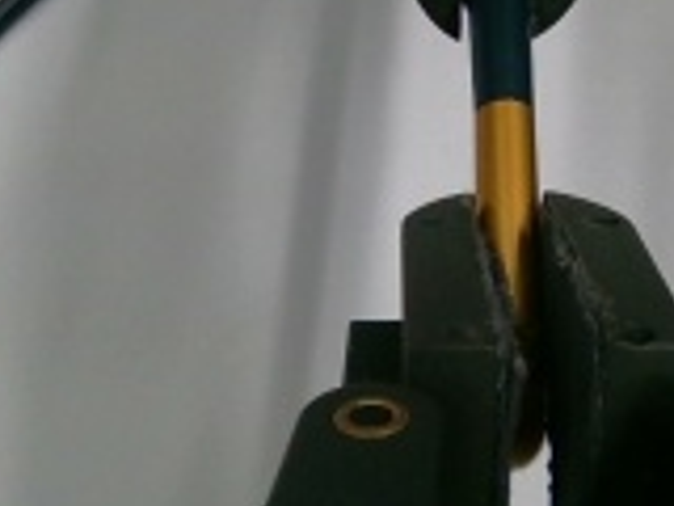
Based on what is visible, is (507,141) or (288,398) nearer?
(507,141)

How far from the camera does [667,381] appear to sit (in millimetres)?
72

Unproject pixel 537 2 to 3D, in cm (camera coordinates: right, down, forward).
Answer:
(2.9, -3.6, 12.8)

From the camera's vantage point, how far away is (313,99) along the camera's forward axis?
216 mm

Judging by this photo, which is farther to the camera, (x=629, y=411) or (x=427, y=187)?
(x=427, y=187)

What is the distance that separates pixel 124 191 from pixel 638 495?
0.16 metres

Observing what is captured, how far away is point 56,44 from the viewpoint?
225 millimetres

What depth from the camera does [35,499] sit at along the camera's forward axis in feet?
0.67

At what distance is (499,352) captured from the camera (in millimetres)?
74

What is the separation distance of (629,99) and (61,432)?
5.84 inches

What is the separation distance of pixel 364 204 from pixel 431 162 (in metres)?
0.02

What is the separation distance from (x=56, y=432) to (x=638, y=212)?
138 millimetres

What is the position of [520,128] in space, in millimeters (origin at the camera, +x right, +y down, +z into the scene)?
(20, -13, 97)

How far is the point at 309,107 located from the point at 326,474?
0.16m

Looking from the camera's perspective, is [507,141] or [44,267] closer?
[507,141]

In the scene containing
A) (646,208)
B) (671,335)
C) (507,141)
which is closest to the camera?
(671,335)

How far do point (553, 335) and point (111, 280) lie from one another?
0.14 meters

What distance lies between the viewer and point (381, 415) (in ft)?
0.23

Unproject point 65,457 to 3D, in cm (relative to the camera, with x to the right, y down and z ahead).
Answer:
(-5.8, 4.4, 20.6)

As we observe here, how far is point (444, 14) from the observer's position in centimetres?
12.9

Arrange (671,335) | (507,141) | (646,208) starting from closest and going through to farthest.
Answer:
(671,335)
(507,141)
(646,208)

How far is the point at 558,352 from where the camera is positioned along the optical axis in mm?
85

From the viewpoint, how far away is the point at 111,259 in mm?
213
